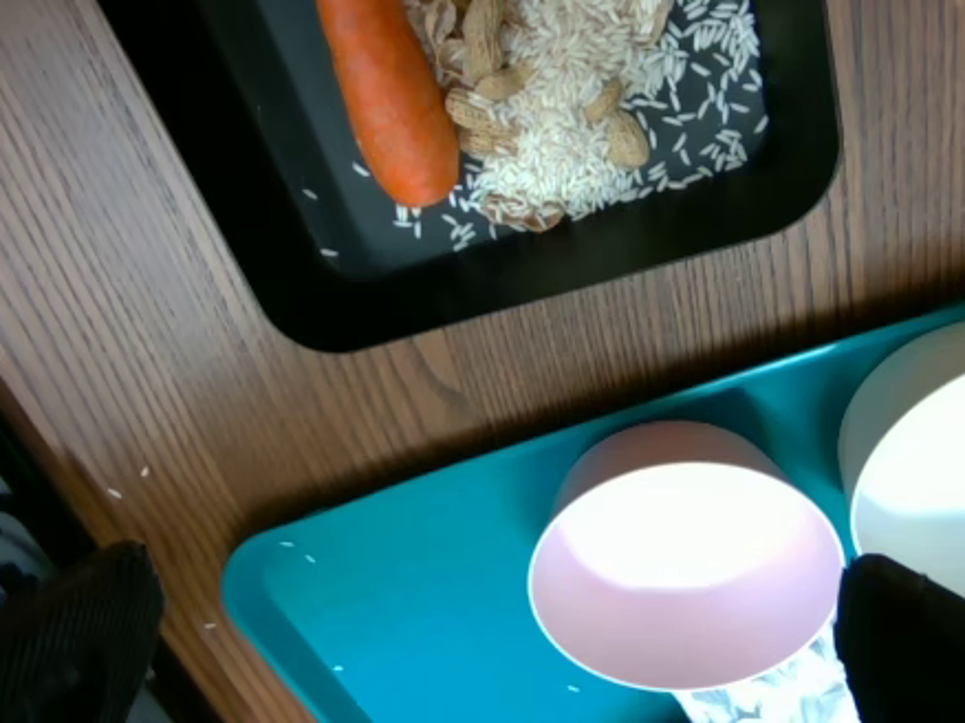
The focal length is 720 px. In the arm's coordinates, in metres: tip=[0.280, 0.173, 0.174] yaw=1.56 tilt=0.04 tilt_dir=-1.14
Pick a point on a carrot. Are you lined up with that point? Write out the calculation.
Carrot: at (380, 51)
Spot straight below the gripper: (515, 197)
Gap right in the picture: about -0.042 m
Gap up in the picture: about 0.050 m
Picture right, in the arm's axes = (cos(yaw), sin(yaw)) = (cos(1.56), sin(1.56)) = (0.011, 1.000)
Picture up, in the arm's axes = (-sin(yaw), cos(yaw)) = (-1.000, 0.011)
Move = gap right * picture right + gap up * picture up = -0.042 * (0.011, 1.000) + 0.050 * (-1.000, 0.011) = (-0.050, -0.041) m
New position = tip + move = (0.280, 0.173) + (-0.050, -0.041) = (0.230, 0.132) m
Length of the move = sqrt((-0.050)^2 + (-0.041)^2) = 0.065 m
Lined up (within 0.02 m)? 0.065 >= 0.02, so no
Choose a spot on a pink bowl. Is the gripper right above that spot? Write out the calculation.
Pink bowl: at (688, 569)
Spot straight below the gripper: (515, 197)
Gap right in the picture: about 0.081 m
Gap up in the picture: about -0.170 m
Picture right, in the arm's axes = (cos(yaw), sin(yaw)) = (cos(1.56), sin(1.56)) = (0.011, 1.000)
Picture up, in the arm's axes = (-sin(yaw), cos(yaw)) = (-1.000, 0.011)
Move = gap right * picture right + gap up * picture up = 0.081 * (0.011, 1.000) + (-0.170) * (-1.000, 0.011) = (0.171, 0.079) m
New position = tip + move = (0.280, 0.173) + (0.171, 0.079) = (0.451, 0.252) m
Length of the move = sqrt(0.171^2 + 0.079^2) = 0.188 m
Lined up (within 0.02 m)? 0.188 >= 0.02, so no
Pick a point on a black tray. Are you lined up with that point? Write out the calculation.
Black tray: at (452, 292)
Spot straight below the gripper: (515, 197)
Gap right in the picture: about -0.022 m
Gap up in the picture: about -0.031 m
Picture right, in the arm's axes = (cos(yaw), sin(yaw)) = (cos(1.56), sin(1.56)) = (0.011, 1.000)
Picture up, in the arm's axes = (-sin(yaw), cos(yaw)) = (-1.000, 0.011)
Move = gap right * picture right + gap up * picture up = -0.022 * (0.011, 1.000) + (-0.031) * (-1.000, 0.011) = (0.031, -0.022) m
New position = tip + move = (0.280, 0.173) + (0.031, -0.022) = (0.311, 0.151) m
Length of the move = sqrt(0.031^2 + (-0.022)^2) = 0.038 m
Lined up (within 0.02 m)? 0.038 >= 0.02, so no
